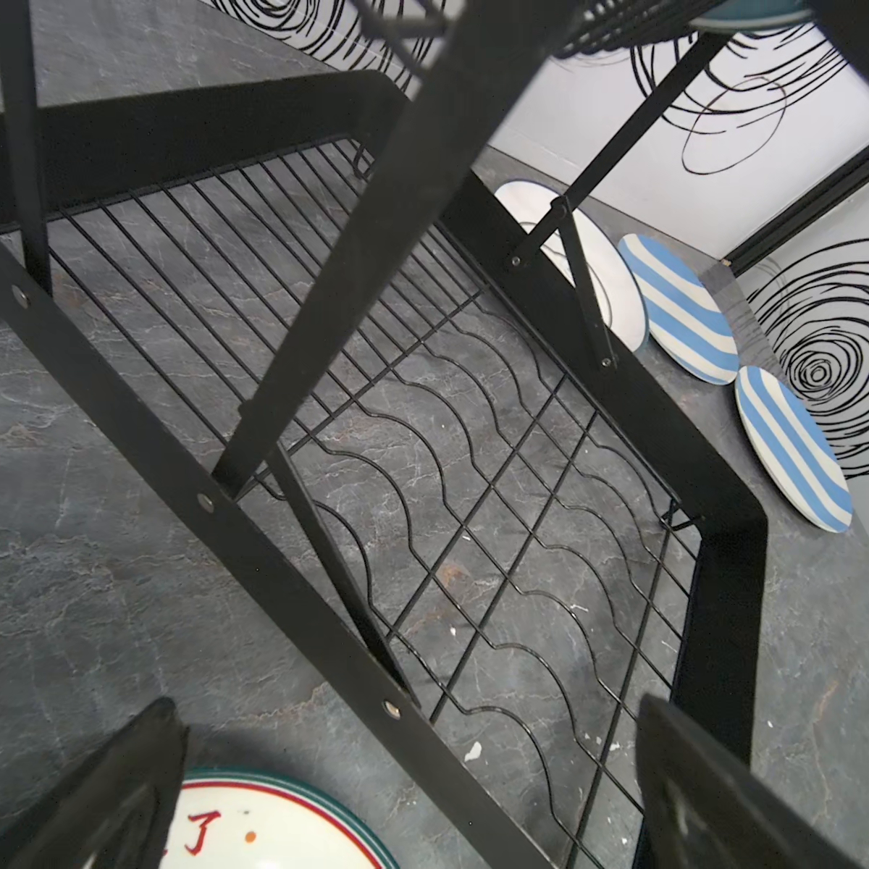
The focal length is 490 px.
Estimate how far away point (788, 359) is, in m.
0.741
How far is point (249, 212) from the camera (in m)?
0.316
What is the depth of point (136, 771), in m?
0.076
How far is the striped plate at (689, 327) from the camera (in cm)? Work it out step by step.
True size ≈ 20.0 cm
Opposite edges: (627, 235), (726, 383)
Size in the image = √((726 - 627)² + (383 - 235)²) = 178 px
Depth = focal length · true size / size in the image = 490 · 20.0 / 178 = 55.1 cm
